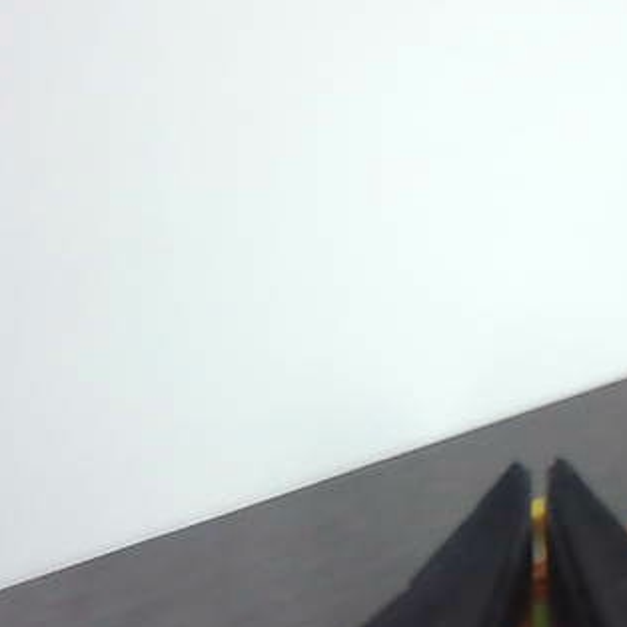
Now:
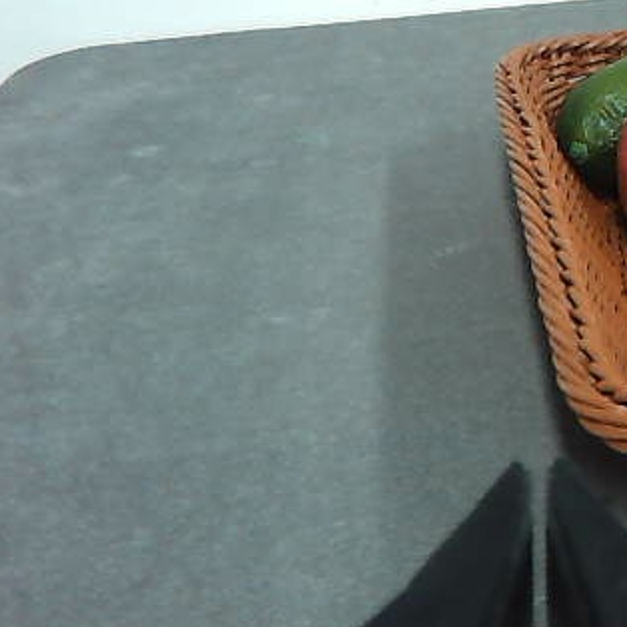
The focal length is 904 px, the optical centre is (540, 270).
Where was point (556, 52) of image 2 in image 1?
hidden
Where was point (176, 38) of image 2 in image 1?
[76, 567]
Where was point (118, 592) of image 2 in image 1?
out of view
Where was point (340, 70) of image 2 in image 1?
[245, 588]
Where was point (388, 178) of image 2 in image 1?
out of view
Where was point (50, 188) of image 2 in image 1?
out of view
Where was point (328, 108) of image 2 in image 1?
out of view
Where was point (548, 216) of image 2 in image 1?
out of view
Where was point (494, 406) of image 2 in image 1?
out of view
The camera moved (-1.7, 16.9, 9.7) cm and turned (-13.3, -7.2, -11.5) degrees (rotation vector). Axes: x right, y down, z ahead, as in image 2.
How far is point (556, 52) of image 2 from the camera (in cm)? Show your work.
In image 1: hidden, so can't triangulate
Depth by eye ≈ 44.4 cm
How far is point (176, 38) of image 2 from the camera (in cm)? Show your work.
In image 1: (76, 567)
Lens distortion: small
Corrected for the turn = (76, 567) rotated by (13.3, 7.2, 11.5) degrees = (200, 261)
Disparity in y = 261 - 38 = 223 px
Pixels from centre = 261 - 270 = -9 px
Depth = (focal length * move down - pixels from centre * move ahead) / disparity = (904 * 16.9 - (-9) * 9.7) / 223 = (15277.6 - (-87.3)) / 223 = 15364.9 / 223 = 68.9 cm
